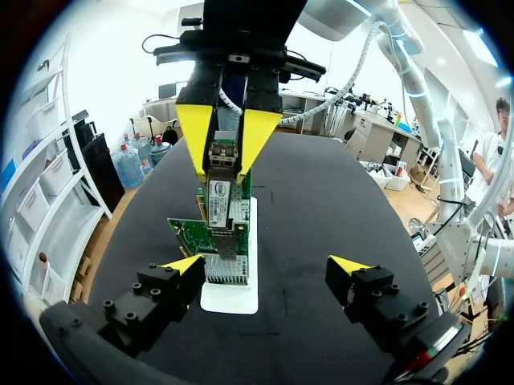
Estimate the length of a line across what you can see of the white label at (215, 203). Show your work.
Real size ≈ 1.3 cm
Opposite edges: (208, 203), (228, 204)
Apparent size = sqrt((228 - 208)^2 + (204 - 203)^2) = 20 px
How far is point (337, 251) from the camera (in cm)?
27.3
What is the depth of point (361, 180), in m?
0.46
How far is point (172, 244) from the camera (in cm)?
25.8
